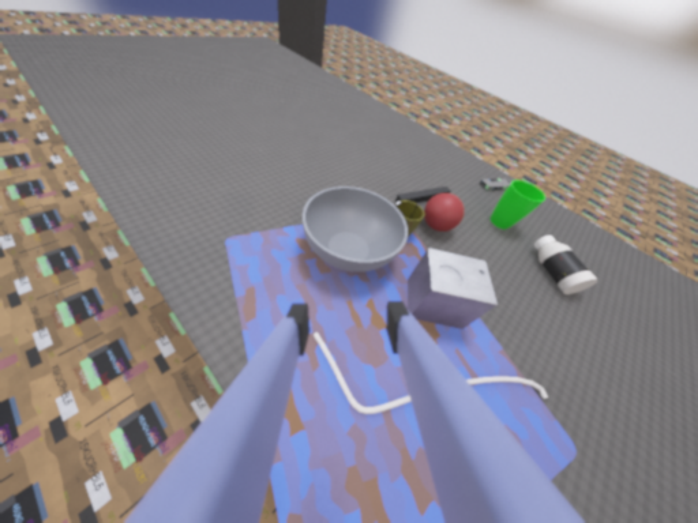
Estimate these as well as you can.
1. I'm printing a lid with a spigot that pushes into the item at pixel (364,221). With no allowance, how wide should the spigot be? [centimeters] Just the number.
13.9
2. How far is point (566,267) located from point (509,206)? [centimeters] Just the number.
13.7
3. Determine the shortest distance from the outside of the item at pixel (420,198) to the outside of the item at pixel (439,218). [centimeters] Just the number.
3.5
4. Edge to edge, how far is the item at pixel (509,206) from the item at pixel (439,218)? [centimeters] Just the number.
9.5
